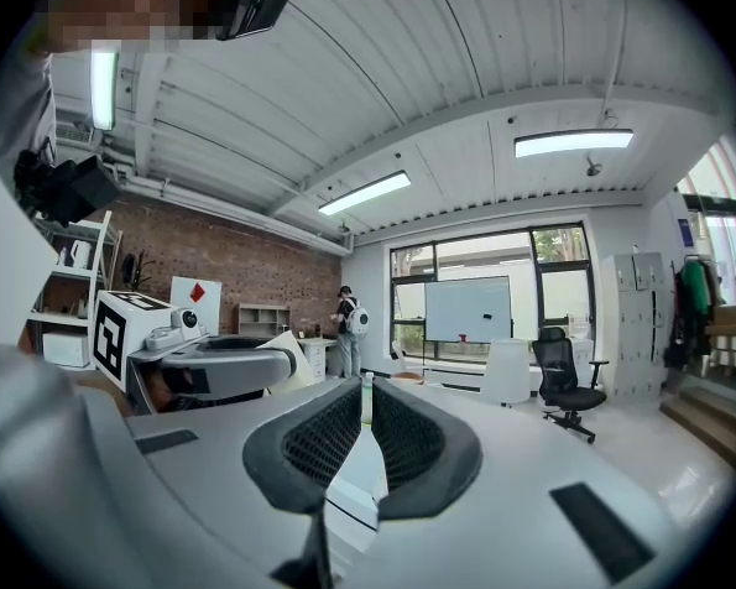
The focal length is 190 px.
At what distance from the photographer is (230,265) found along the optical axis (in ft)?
7.659

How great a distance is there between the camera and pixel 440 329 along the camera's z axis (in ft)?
8.704

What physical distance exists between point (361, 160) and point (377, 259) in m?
2.355

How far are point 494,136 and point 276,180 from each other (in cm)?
253.0

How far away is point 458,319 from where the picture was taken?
2534 millimetres

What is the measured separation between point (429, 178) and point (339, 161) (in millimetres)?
1168

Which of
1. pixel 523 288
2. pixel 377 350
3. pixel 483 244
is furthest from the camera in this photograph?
pixel 377 350

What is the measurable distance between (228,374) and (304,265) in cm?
361.7

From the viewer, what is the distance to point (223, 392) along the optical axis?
105 mm

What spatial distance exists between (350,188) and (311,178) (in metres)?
0.573

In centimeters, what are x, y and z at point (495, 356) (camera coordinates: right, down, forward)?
(38.8, 19.2, 49.5)

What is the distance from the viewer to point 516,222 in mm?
2418

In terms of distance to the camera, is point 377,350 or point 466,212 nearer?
point 466,212

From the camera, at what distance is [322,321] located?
12.447 feet

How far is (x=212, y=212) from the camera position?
1933mm

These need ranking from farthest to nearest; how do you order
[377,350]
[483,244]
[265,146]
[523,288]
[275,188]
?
[377,350]
[483,244]
[523,288]
[275,188]
[265,146]

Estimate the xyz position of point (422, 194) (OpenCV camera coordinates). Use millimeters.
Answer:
(807, -1455, 2481)

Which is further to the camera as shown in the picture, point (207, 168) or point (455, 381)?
point (455, 381)

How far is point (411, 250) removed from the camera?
12.227 feet

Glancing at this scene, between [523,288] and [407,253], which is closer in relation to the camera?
[523,288]

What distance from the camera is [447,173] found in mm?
1983

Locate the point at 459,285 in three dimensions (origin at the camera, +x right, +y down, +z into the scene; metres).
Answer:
(1.325, -0.128, 2.554)

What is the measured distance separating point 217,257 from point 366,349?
124.62 inches
